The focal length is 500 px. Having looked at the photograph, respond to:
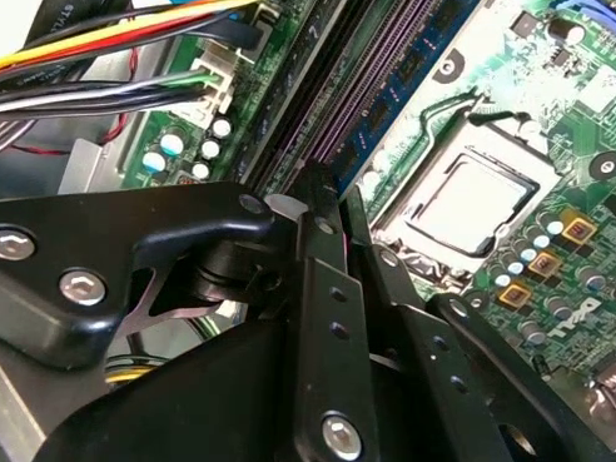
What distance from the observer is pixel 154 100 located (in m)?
0.128

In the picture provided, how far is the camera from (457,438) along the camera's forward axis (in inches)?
2.98

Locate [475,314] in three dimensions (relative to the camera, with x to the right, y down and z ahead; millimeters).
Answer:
(42, 21, 126)

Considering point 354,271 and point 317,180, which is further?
point 317,180

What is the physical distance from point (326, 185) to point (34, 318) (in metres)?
0.102

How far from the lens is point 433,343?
0.098 metres

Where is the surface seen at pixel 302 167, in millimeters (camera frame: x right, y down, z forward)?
(-2, -22, 172)

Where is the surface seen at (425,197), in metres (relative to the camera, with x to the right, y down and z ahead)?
(0.043, -0.013, 0.185)

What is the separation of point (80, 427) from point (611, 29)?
0.176 metres

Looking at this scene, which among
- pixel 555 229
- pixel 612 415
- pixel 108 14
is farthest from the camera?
pixel 612 415

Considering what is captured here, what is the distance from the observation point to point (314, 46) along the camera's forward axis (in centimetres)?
13.2

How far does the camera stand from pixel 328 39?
0.155 metres

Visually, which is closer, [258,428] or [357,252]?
[258,428]

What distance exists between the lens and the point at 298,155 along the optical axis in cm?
17.5

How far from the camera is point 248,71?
0.163 m

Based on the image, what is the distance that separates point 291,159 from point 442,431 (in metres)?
0.117

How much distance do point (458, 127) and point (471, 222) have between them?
0.039m

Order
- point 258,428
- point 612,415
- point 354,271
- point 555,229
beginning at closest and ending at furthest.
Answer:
point 258,428 < point 354,271 < point 555,229 < point 612,415

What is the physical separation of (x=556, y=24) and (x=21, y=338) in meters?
0.166

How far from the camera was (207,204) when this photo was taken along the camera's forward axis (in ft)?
0.353

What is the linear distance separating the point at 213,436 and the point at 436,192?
5.48 inches

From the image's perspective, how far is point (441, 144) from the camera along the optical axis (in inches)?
6.97
